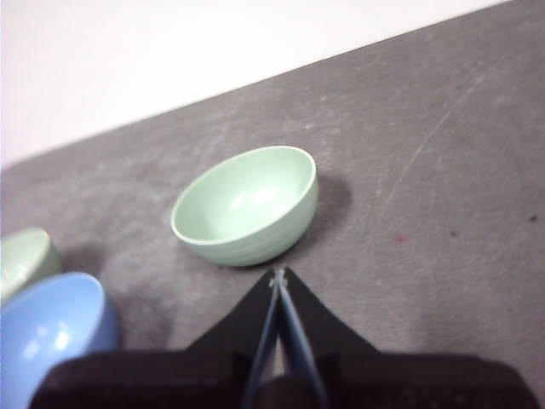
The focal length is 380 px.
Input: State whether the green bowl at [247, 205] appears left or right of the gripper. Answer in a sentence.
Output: The green bowl at [247, 205] is positioned to the gripper's left.
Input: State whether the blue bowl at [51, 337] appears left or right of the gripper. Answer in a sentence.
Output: The blue bowl at [51, 337] is positioned to the gripper's left.
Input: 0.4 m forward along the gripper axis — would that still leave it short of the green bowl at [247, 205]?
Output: no
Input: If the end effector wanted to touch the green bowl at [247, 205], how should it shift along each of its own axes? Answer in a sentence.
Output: Using the gripper's own axes, the move from the fingertips to the green bowl at [247, 205] is 0.032 m left, 0.071 m down and 0.246 m forward.
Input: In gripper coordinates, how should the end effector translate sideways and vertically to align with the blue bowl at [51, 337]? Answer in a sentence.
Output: In gripper coordinates, pointing the fingers straight at the blue bowl at [51, 337] calls for a shift of 0.197 m left and 0.158 m down.
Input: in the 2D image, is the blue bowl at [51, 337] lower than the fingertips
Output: Yes.
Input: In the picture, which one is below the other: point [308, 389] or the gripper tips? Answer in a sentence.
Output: In the picture, point [308, 389] is below the gripper tips.
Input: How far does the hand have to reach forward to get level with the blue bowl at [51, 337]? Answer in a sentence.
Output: The forward offset of the blue bowl at [51, 337] from the gripper's fingertips along the tool axis is 0.155 m.
